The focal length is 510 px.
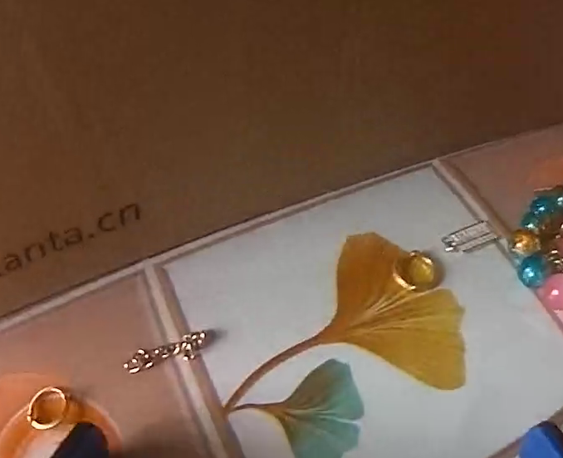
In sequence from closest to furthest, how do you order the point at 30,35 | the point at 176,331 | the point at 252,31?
1. the point at 30,35
2. the point at 252,31
3. the point at 176,331

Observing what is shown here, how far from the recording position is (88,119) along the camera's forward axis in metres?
0.107

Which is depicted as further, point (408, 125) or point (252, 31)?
point (408, 125)

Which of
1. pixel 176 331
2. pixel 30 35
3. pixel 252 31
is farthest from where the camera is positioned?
pixel 176 331

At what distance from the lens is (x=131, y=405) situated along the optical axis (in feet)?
0.393

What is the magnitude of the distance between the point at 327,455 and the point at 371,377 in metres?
0.023

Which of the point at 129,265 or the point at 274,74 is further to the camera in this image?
the point at 129,265

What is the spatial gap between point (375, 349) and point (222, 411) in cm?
4.2

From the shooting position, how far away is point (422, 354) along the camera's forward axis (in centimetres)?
12.3

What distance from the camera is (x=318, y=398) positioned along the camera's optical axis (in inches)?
4.63

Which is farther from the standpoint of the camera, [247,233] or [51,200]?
[247,233]

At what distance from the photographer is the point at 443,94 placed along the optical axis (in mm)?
146

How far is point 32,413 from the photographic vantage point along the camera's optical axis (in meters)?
0.119

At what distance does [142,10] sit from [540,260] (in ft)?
0.400

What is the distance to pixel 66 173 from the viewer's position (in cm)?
11.5

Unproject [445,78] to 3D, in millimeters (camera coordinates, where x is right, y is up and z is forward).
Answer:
(47, 45, 141)

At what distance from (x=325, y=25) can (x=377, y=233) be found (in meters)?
0.064

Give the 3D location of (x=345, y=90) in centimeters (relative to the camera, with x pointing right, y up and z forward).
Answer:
(1.6, 3.7, 13.1)

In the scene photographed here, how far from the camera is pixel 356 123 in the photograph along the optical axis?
0.468 feet

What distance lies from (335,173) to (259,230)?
29 millimetres

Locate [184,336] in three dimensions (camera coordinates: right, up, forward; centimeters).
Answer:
(-2.6, -2.8, 13.2)

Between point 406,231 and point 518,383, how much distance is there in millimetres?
56

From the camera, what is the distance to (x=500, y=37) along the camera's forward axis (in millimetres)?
136
